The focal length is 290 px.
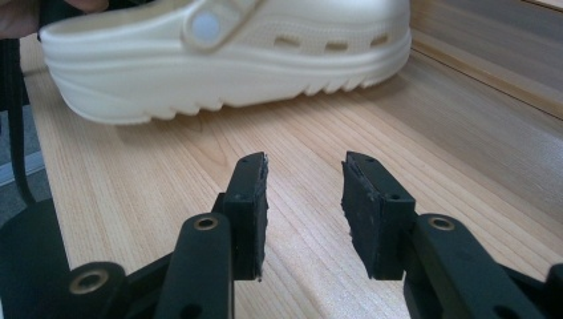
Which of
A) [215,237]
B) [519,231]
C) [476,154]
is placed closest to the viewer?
[215,237]

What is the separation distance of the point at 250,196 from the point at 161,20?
132mm

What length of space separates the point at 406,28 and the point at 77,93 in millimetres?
239

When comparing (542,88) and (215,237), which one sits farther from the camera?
(542,88)

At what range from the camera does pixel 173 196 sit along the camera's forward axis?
179 millimetres

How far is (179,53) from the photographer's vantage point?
16.9 cm

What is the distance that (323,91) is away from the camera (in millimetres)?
248

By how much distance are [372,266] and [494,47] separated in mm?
314

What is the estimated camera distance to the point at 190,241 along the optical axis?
0.208 ft

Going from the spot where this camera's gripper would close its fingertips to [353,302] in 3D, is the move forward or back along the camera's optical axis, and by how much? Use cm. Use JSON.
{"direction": "forward", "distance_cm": 2.5}

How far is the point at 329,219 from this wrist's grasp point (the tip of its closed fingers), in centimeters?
6.4

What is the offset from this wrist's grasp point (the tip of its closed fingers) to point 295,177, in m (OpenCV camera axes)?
(0.001, 0.005, 0.075)

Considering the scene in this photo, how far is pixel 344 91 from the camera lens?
24.8 centimetres

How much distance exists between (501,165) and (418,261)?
170mm

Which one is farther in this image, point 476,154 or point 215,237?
point 476,154

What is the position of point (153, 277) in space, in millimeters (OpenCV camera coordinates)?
(-28, 26, 64)

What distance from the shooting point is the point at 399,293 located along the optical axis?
14.0cm

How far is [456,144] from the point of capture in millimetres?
206

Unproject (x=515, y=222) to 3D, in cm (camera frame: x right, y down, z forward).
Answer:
(13.5, 3.7, 16.5)

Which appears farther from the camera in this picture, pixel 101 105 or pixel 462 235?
pixel 101 105

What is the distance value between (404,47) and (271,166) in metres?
0.15

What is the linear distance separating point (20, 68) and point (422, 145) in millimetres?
363

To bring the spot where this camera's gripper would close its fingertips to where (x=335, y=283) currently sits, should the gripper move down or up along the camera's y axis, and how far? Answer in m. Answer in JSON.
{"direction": "down", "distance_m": 0.056}

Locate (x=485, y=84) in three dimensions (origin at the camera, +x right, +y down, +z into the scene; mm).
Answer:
(181, -66, 253)

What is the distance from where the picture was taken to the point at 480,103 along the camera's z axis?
23.6 cm

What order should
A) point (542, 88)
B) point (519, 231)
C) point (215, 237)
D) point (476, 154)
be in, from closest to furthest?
point (215, 237)
point (519, 231)
point (476, 154)
point (542, 88)

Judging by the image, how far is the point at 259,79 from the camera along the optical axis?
19.5 centimetres
